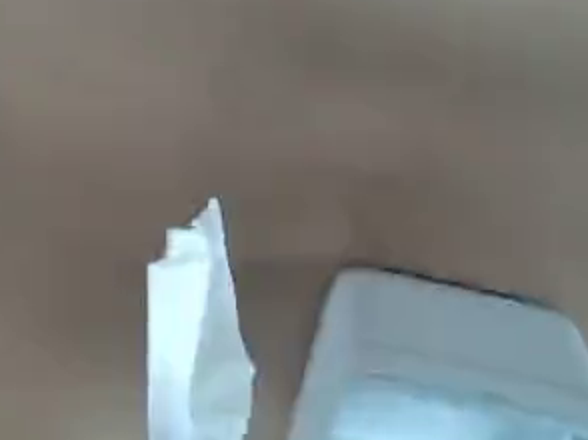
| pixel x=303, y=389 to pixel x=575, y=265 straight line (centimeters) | 17.3 |
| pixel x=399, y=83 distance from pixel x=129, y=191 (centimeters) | 16.1 |
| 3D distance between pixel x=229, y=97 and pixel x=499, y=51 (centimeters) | 13.8 |
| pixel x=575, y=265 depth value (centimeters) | 45.0 |
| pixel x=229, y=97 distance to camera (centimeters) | 41.8 |
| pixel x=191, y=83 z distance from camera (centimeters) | 41.5 |
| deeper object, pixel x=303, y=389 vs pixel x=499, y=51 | pixel x=303, y=389 |
